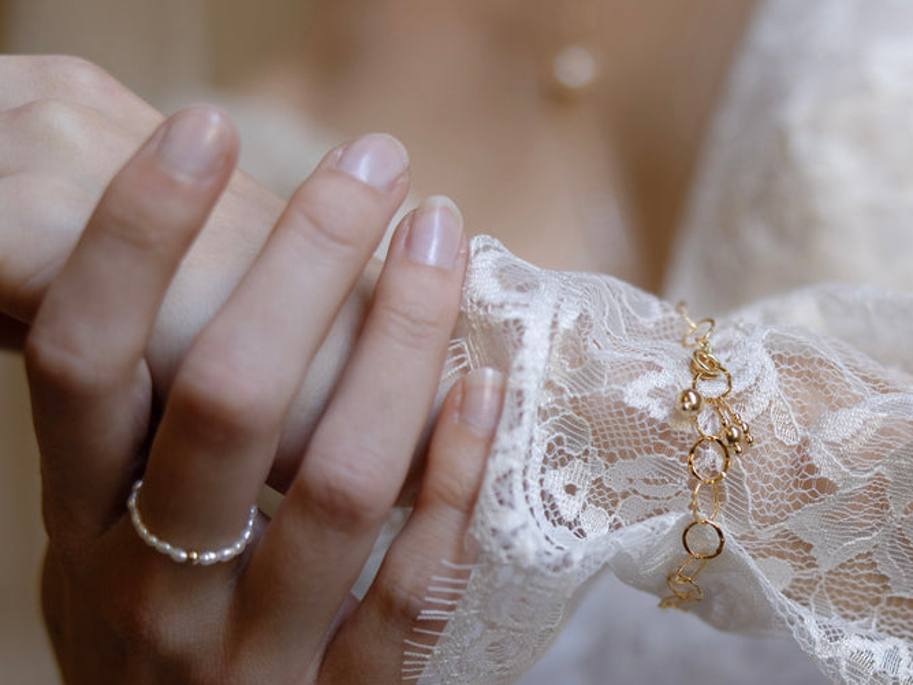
What is the depth value of the gold chain bracelet at pixel <704, 458>?
31.3 cm
